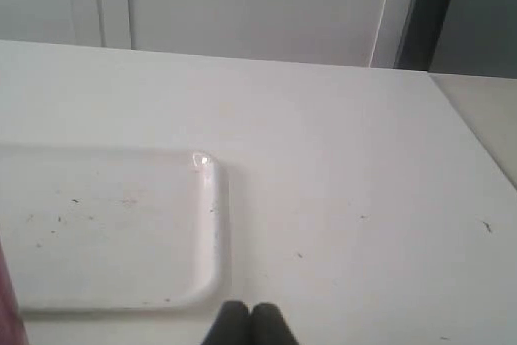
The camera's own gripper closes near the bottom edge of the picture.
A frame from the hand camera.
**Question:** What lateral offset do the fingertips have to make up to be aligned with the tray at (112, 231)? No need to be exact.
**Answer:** Left by 10 cm.

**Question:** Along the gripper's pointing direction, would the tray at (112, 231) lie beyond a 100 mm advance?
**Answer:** Yes.

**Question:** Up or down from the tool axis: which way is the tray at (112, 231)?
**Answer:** Down.

